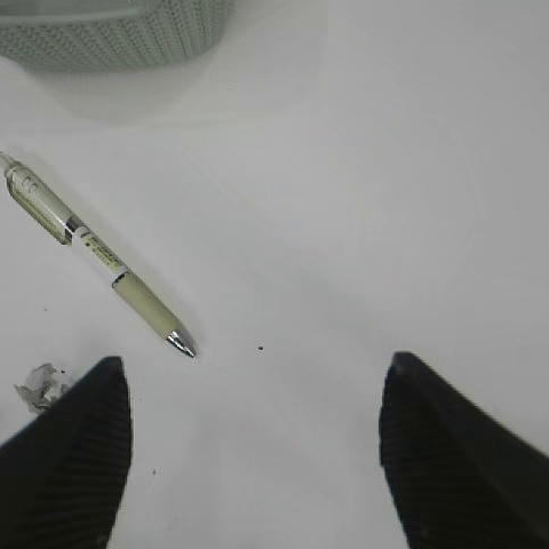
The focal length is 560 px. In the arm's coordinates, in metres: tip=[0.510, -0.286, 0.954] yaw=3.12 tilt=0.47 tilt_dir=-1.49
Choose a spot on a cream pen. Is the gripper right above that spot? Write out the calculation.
Cream pen: pixel (94, 255)
Going straight down, the gripper lands at: (263, 317)
Error right in the image: about -0.085 m
Error up in the image: about 0.032 m
Image right, in the arm's axes = (cos(yaw), sin(yaw)) = (cos(3.12), sin(3.12)) = (-1.000, 0.022)
Image up, in the arm's axes = (-sin(yaw), cos(yaw)) = (-0.022, -1.000)
Move = error right * image right + error up * image up = -0.085 * (-1.000, 0.022) + 0.032 * (-0.022, -1.000) = (0.084, -0.034) m
Target = tip + move = (0.510, -0.286) + (0.084, -0.034) = (0.594, -0.320) m
Distance to move = sqrt(0.084^2 + (-0.034)^2) = 0.091 m
Lined up (within 0.02 m)? 0.091 >= 0.02, so no
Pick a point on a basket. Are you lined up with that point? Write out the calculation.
Basket: pixel (85, 34)
Going straight down, the gripper lands at: (263, 317)
Error right in the image: about -0.075 m
Error up in the image: about 0.125 m
Image right, in the arm's axes = (cos(yaw), sin(yaw)) = (cos(3.12), sin(3.12)) = (-1.000, 0.022)
Image up, in the arm's axes = (-sin(yaw), cos(yaw)) = (-0.022, -1.000)
Move = error right * image right + error up * image up = -0.075 * (-1.000, 0.022) + 0.125 * (-0.022, -1.000) = (0.072, -0.127) m
Target = tip + move = (0.510, -0.286) + (0.072, -0.127) = (0.582, -0.413) m
Distance to move = sqrt(0.072^2 + (-0.127)^2) = 0.146 m
Lined up (within 0.02 m)? 0.146 >= 0.02, so no
